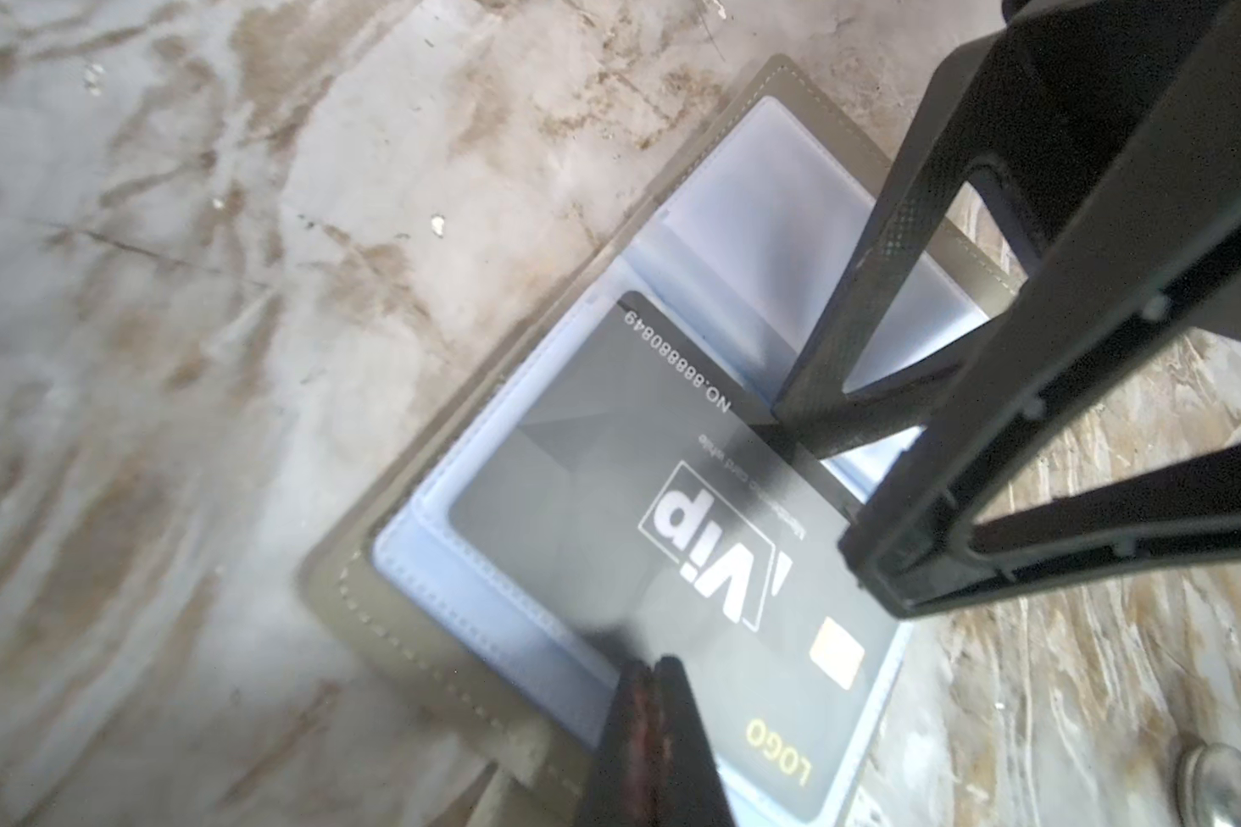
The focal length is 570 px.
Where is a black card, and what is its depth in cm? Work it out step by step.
Location: (641, 509)
Endpoints: (535, 402), (871, 688)
Size in the image = √((871 − 535)² + (688 − 402)²) = 441 px
True size ≈ 8.1 cm
Distance = focal length × true size / size in the image = 570 × 8.1 / 441 = 10.5 cm
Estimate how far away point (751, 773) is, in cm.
9.7
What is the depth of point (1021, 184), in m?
0.103
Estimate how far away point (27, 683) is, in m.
0.074
